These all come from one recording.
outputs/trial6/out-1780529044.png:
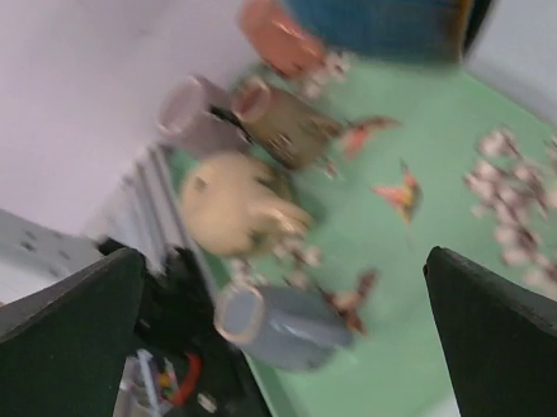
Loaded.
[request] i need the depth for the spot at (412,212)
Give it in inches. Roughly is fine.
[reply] 16 inches.
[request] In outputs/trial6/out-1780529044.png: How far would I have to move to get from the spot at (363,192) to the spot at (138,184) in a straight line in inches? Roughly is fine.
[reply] 15 inches.
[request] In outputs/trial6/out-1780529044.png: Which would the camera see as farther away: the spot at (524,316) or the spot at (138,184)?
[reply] The spot at (138,184).
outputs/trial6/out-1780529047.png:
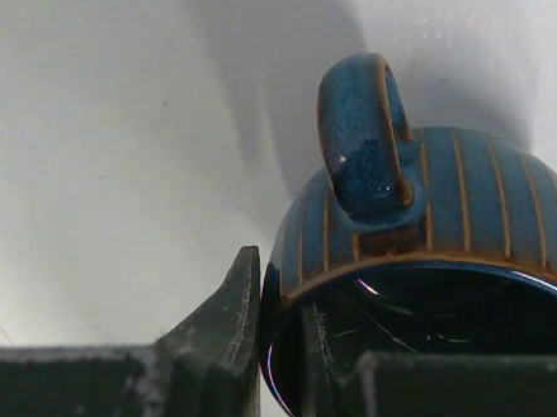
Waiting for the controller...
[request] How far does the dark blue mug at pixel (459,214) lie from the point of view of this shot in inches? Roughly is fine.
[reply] 4 inches.
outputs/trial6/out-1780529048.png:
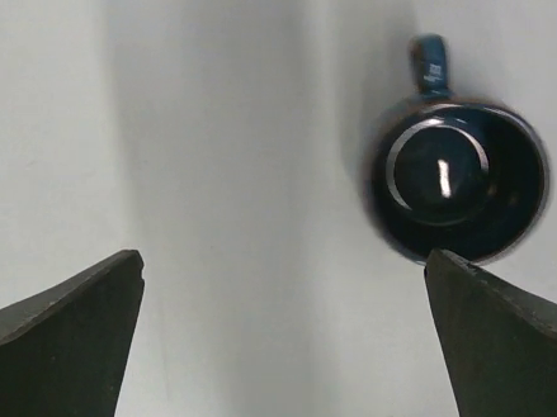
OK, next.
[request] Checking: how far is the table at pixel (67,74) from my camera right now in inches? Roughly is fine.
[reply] 12 inches.
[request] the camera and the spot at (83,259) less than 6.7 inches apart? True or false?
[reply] False.
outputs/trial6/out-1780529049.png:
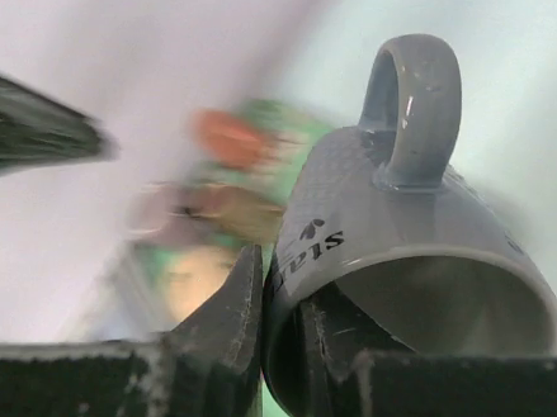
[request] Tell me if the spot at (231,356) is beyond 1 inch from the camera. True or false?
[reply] True.
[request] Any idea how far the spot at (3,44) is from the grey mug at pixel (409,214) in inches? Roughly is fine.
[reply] 25 inches.
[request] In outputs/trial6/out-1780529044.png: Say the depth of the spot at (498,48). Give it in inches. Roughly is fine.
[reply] 17 inches.
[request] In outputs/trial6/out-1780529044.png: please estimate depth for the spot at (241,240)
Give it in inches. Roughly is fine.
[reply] 18 inches.
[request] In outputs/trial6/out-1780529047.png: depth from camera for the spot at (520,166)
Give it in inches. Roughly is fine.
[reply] 4 inches.
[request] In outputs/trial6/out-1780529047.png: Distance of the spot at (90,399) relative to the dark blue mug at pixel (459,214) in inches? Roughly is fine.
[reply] 3 inches.
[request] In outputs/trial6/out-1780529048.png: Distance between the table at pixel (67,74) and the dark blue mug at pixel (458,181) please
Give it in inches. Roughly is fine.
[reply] 9 inches.
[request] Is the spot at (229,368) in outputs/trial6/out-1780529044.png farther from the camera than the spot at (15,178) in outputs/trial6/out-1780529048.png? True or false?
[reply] True.
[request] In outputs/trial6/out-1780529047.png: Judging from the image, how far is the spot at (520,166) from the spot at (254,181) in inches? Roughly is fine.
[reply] 3 inches.
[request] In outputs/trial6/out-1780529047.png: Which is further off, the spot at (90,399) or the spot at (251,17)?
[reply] The spot at (251,17).
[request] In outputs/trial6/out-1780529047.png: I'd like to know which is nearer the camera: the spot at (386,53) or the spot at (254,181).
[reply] The spot at (386,53).
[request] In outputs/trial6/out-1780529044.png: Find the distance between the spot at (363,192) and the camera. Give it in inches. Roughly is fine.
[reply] 18 inches.
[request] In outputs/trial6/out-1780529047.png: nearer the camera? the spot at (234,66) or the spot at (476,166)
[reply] The spot at (476,166).
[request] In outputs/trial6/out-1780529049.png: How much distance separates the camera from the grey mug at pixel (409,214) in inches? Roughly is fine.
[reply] 4 inches.
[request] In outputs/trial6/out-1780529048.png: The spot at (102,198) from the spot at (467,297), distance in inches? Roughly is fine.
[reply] 10 inches.
